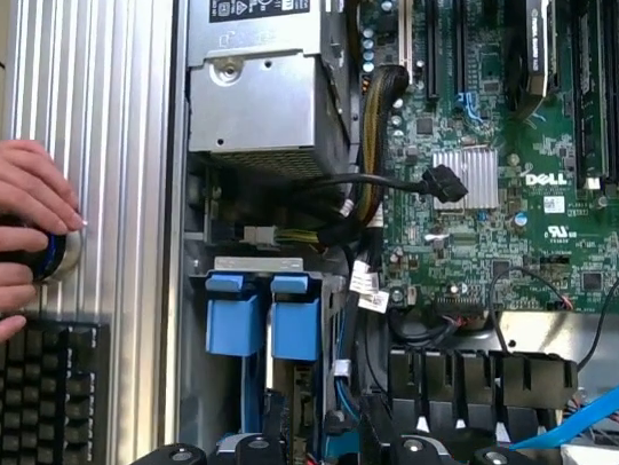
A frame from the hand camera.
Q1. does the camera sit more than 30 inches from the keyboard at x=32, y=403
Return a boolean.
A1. false

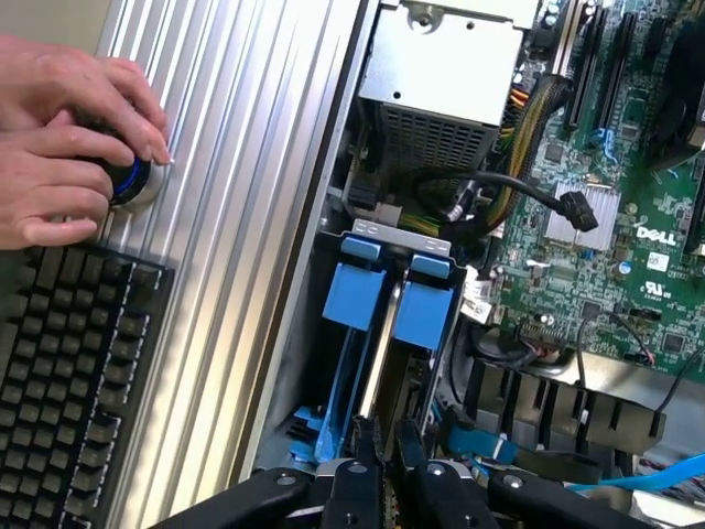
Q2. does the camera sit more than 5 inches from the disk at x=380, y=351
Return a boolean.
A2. true

